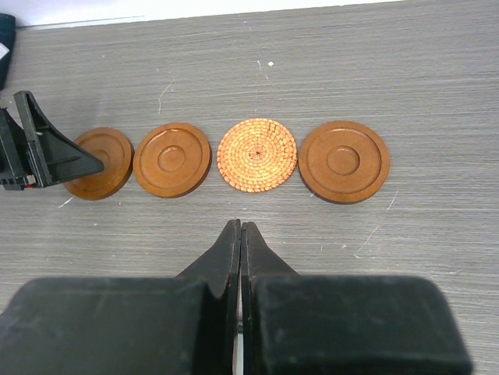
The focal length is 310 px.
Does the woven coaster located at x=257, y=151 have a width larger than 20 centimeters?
nope

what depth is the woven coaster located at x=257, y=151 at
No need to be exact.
About 40 centimeters.

